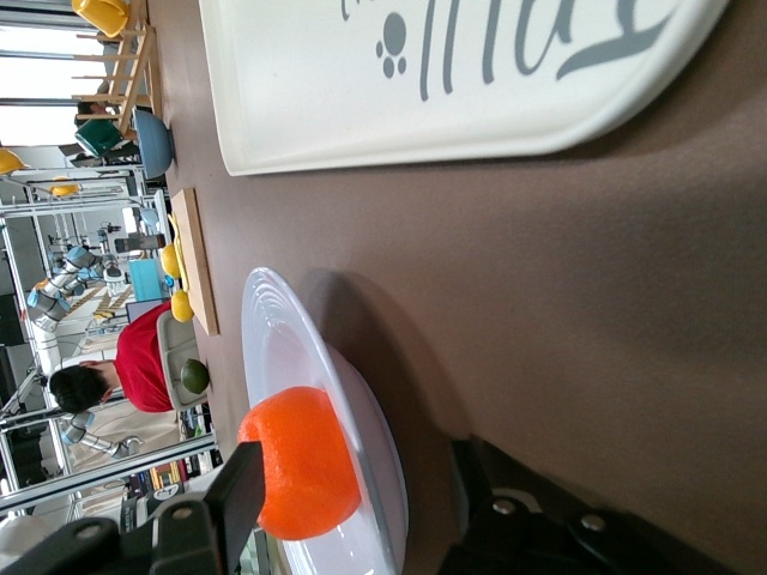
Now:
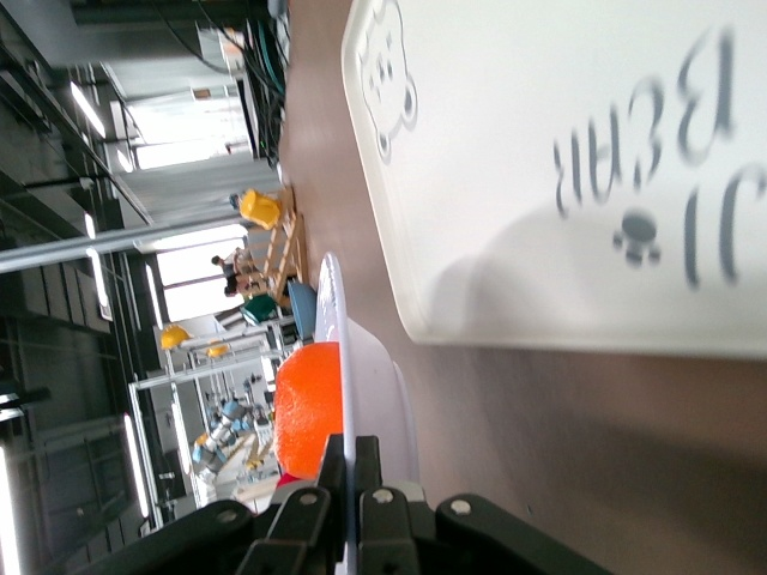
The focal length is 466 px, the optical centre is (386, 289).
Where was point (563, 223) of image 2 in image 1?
[345, 24]
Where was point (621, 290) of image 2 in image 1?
[378, 103]
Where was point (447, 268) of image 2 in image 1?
[262, 88]
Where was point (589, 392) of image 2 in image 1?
[350, 218]
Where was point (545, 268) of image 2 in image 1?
[330, 82]
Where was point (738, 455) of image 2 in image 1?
[433, 268]
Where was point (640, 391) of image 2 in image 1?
[383, 213]
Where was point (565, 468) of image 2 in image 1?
[330, 297]
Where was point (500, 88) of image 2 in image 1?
out of view
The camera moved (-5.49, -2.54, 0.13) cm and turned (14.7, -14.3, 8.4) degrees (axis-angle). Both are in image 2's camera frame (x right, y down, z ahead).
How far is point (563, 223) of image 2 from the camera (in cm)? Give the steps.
In image 1: (345, 24)
Lens distortion: small
With the camera's turn undone = (345, 24) rotated by (-14.7, 14.3, -8.4) degrees = (434, 164)
Shift in x = 434 - 563 = -129 px
Pixels from centre = 434 - 386 = 48 px
Depth = (focal length * move right - pixels from centre * move ahead) / shift = (466 * (-5.49) - 48 * 0.13) / (-129) = (-2558.34 - 6.24) / (-129) = -2564.58 / (-129) = 19.9 cm
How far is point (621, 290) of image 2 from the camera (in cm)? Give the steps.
In image 1: (378, 103)
Lens distortion: small
With the camera's turn undone = (378, 103) rotated by (-14.7, 14.3, -8.4) degrees = (475, 224)
Shift in x = 475 - 621 = -146 px
Pixels from centre = 475 - 386 = 89 px
Depth = (focal length * move right - pixels from centre * move ahead) / shift = (466 * (-5.49) - 89 * 0.13) / (-146) = (-2558.34 - 11.57) / (-146) = -2569.91 / (-146) = 17.6 cm
